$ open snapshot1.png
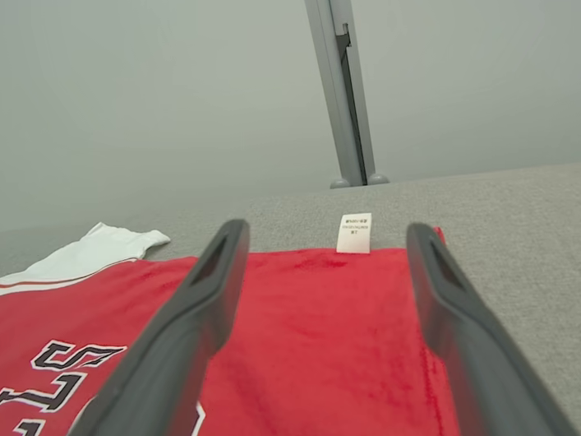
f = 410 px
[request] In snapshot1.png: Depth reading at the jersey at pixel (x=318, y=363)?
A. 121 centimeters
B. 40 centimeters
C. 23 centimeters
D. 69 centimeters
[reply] C
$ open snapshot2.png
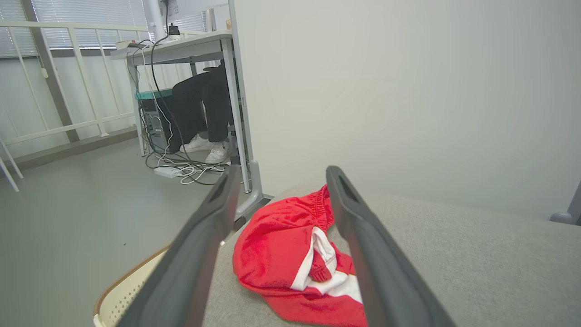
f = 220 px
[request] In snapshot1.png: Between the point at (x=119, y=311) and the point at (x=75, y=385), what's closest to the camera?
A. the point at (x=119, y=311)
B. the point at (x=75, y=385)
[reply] B
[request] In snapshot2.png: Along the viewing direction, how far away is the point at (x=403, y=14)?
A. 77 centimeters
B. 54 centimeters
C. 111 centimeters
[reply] B
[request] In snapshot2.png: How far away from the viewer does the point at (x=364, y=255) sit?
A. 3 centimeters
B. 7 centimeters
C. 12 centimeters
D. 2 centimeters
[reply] B
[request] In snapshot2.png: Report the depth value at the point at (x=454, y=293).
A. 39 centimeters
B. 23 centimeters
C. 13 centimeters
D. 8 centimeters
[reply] B
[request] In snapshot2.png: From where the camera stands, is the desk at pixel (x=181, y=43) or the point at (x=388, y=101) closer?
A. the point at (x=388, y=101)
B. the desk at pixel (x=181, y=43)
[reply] A
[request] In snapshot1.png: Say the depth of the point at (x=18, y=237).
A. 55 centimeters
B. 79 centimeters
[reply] A
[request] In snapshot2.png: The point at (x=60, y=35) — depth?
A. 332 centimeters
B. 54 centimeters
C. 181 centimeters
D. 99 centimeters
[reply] C
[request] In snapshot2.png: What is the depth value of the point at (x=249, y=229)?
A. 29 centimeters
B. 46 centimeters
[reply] A
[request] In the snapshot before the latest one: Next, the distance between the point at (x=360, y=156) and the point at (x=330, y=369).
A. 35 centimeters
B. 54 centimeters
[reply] B
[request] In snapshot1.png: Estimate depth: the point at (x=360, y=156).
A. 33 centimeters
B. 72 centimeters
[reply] B
